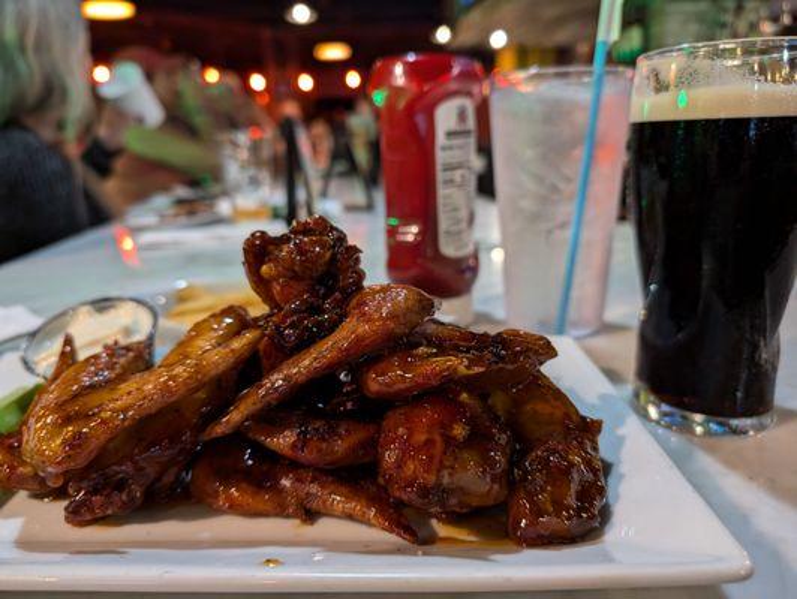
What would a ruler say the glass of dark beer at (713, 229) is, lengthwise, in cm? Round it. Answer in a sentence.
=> Judging from the image, the glass of dark beer at (713, 229) is about 16 centimeters long.
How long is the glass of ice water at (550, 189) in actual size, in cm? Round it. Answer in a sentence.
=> The actual length of the glass of ice water at (550, 189) is close to 14 centimeters.
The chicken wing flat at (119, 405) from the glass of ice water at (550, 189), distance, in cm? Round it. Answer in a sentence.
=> Going straight from the chicken wing flat at (119, 405) to the glass of ice water at (550, 189) covers 27 centimeters.
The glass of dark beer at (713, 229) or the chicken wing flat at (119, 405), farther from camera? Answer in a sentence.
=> In terms of distance to the camera, between the glass of dark beer at (713, 229) and the chicken wing flat at (119, 405) the larger belongs to the glass of dark beer.
